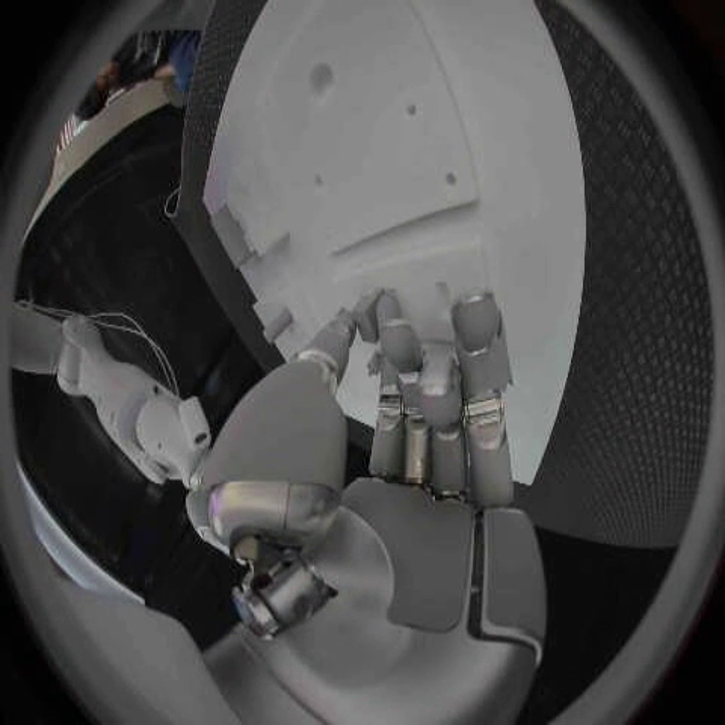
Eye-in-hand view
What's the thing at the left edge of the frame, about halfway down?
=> It looks like part of another grey robot hand or finger, with thin wires running along it.
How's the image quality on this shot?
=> It's a bit soft and washed out, with muted colours, fisheye distortion and dark corners.
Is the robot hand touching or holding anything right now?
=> Its fingertips are up against a pale, smooth panel with a few small holes, but I can't tell if it's actually gripping it.
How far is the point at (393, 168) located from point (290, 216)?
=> Approx. 10.2 cm
